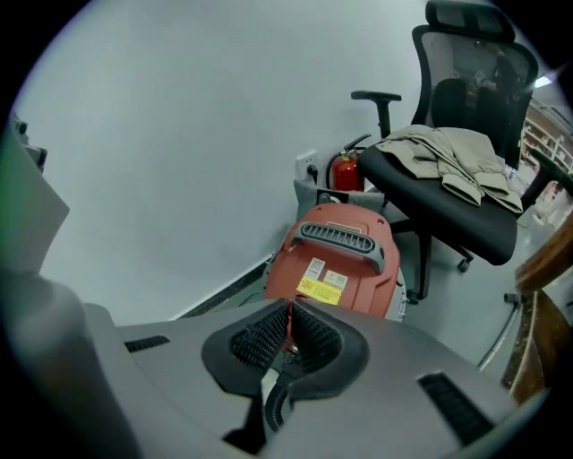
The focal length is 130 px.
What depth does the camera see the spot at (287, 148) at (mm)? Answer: about 428 mm
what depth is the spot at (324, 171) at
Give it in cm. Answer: about 54.5 cm
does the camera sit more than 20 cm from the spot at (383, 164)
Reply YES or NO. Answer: YES
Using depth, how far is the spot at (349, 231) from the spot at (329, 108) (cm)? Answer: about 50.9 cm
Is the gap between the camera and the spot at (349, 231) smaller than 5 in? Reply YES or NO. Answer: NO
